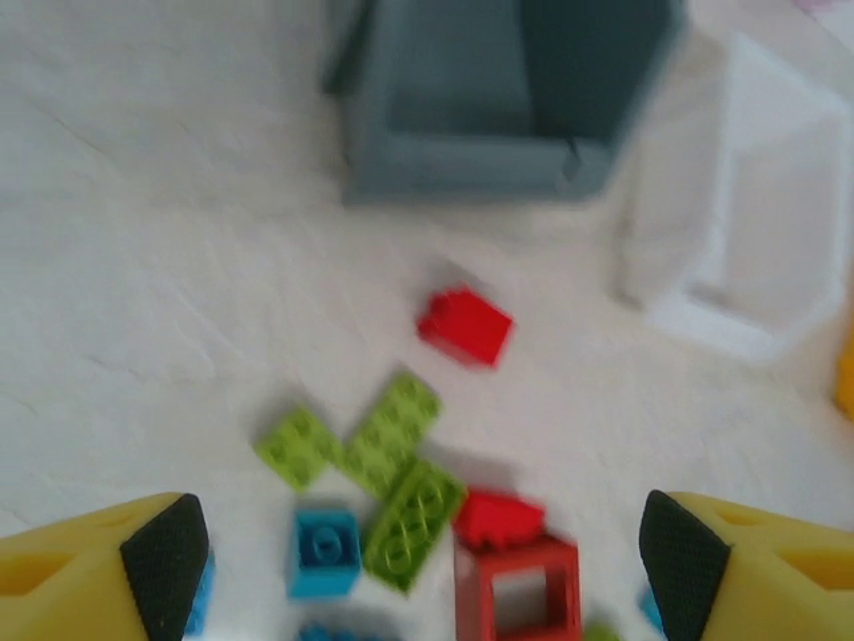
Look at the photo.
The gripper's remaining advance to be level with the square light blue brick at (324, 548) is 115 mm.
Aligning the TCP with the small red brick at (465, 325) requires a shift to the right.
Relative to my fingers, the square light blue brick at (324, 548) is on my left.
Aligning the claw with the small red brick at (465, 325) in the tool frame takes 24 mm right and 52 mm down.
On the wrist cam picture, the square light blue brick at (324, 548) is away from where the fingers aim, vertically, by 141 mm down.
